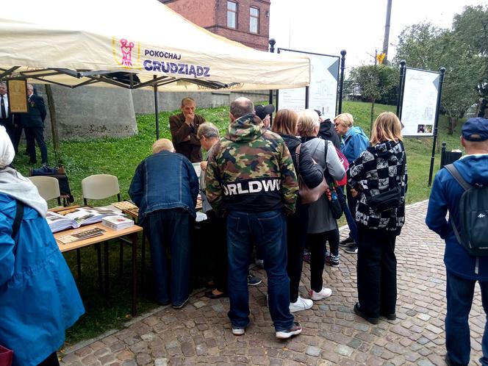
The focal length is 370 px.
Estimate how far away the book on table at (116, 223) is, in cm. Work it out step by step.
Opposite edges: (102, 224), (133, 221)
Real size ≈ 27.0 cm
Size in pixels = √((133 - 102)² + (224 - 221)²) = 31 px
Distance = focal length · real size / size in pixels = 370 · 27.0 / 31 = 322.3 cm
